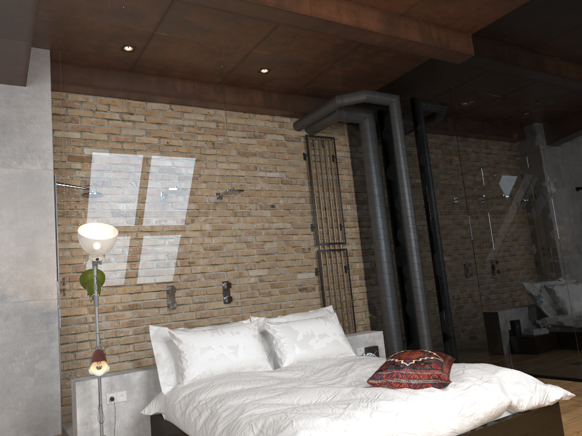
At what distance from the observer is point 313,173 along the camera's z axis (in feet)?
16.8

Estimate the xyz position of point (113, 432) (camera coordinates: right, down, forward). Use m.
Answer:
(-1.26, 1.52, 3.57)

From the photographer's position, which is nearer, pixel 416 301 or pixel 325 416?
pixel 325 416

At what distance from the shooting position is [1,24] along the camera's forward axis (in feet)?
11.9

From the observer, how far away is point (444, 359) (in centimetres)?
311

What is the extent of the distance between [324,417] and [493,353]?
325cm

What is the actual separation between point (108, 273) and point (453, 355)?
11.8 ft

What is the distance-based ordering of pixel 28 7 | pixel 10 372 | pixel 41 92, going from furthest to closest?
pixel 41 92 > pixel 10 372 > pixel 28 7

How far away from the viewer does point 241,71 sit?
16.1 feet

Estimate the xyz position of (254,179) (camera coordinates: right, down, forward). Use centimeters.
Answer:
(-34, -36, 476)

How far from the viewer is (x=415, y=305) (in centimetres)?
548

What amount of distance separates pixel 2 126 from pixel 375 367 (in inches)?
143

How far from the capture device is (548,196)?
444 cm

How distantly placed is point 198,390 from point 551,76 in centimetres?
389

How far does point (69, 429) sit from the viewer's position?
14.0 feet

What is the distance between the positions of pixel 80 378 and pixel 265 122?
109 inches

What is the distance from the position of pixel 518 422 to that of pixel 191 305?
2591mm

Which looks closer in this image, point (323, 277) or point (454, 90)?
point (323, 277)

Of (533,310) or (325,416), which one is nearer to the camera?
(325,416)

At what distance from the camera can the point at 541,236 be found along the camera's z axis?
4498 millimetres

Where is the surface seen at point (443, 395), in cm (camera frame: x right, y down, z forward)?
(78, 91, 259)

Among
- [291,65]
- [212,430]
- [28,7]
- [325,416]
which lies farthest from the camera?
[291,65]

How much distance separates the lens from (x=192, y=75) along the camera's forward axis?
4.61 metres
